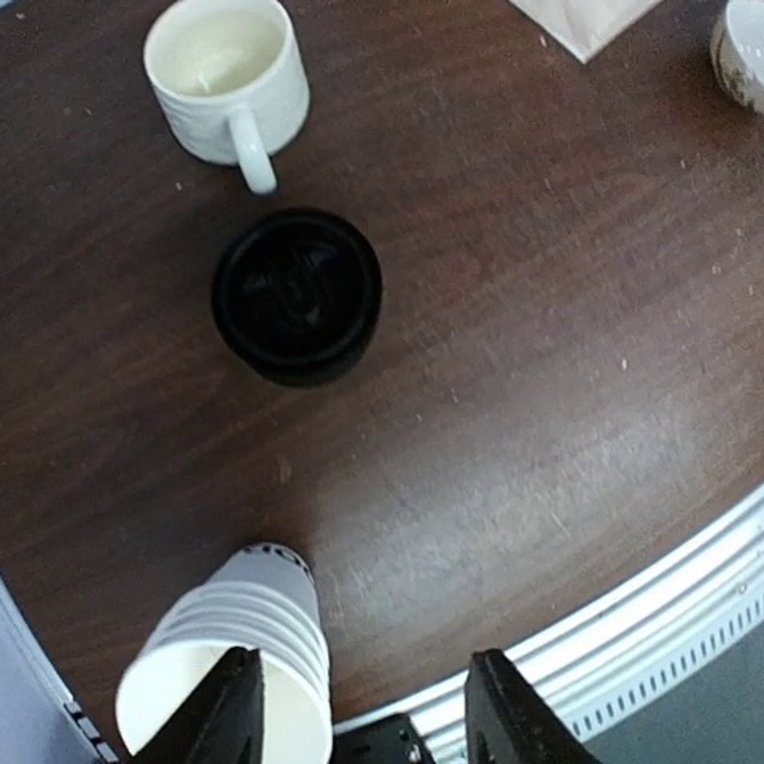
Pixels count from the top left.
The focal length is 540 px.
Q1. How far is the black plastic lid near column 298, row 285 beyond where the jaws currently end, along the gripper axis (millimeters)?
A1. 219

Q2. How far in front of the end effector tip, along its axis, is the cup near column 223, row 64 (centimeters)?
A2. 33.9

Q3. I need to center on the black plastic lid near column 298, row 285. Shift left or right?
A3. left

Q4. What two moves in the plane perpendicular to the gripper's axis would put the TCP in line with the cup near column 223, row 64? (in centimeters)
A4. left by 10.4 and up by 17.2

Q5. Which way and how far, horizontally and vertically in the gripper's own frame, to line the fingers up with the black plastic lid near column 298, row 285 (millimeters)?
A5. left by 36 and up by 25

